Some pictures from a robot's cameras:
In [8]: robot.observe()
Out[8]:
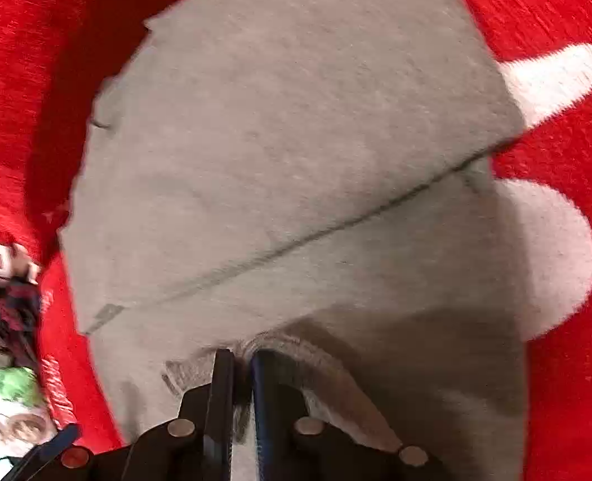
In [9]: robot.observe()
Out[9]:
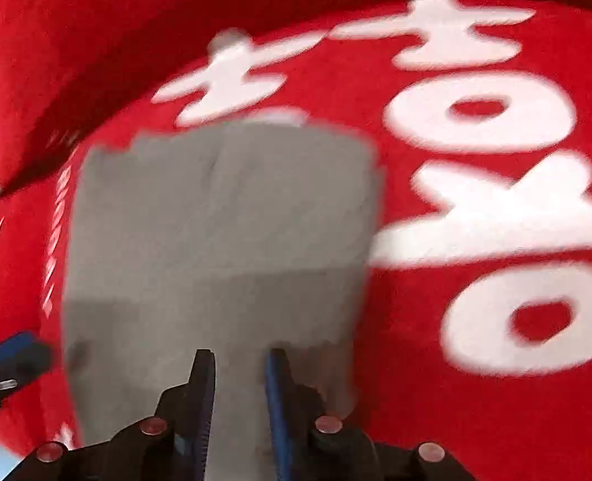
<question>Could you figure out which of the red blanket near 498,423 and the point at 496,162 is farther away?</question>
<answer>The point at 496,162.</answer>
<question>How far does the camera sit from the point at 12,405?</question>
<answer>34.3 centimetres.</answer>
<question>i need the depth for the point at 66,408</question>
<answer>30.2 centimetres.</answer>
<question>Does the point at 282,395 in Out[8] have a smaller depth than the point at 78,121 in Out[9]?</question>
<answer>Yes.</answer>
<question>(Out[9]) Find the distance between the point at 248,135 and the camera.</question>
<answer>21.9 centimetres.</answer>
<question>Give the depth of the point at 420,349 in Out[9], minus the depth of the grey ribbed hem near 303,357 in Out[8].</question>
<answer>6.0 centimetres.</answer>
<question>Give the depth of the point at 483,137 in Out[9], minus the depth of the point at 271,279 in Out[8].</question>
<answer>5.6 centimetres.</answer>
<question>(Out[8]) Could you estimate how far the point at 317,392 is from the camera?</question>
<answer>11.7 centimetres.</answer>
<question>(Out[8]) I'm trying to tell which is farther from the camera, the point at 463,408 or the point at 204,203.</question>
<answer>The point at 204,203.</answer>
